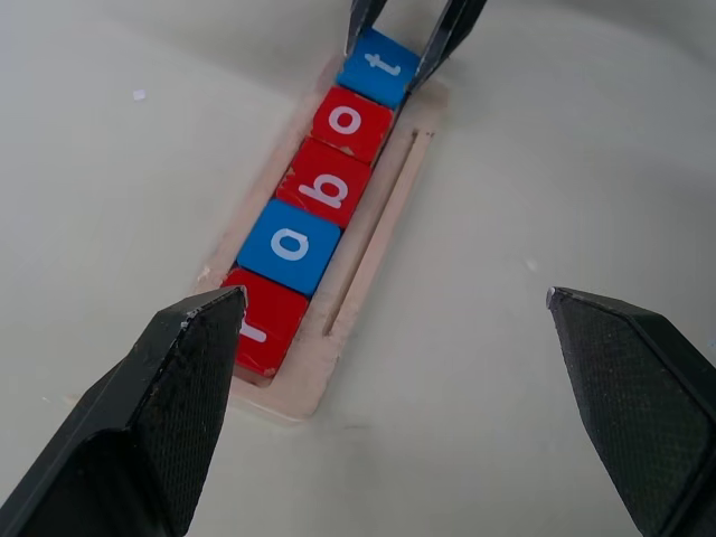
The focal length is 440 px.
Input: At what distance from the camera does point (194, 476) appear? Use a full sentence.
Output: Seen from the camera, point (194, 476) lies at a depth of 7.2 cm.
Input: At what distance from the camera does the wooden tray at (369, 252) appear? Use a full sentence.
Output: Seen from the camera, the wooden tray at (369, 252) lies at a depth of 17.8 cm.
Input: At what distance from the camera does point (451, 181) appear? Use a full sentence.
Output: Seen from the camera, point (451, 181) lies at a depth of 19.9 cm.
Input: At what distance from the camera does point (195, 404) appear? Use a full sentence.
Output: Seen from the camera, point (195, 404) lies at a depth of 7.2 cm.
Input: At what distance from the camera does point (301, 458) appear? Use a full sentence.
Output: Seen from the camera, point (301, 458) lies at a depth of 15.1 cm.
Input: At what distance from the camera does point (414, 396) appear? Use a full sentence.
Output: Seen from the camera, point (414, 396) lies at a depth of 16.3 cm.
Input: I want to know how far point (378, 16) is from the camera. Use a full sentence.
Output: The photo places point (378, 16) at a depth of 23.0 cm.
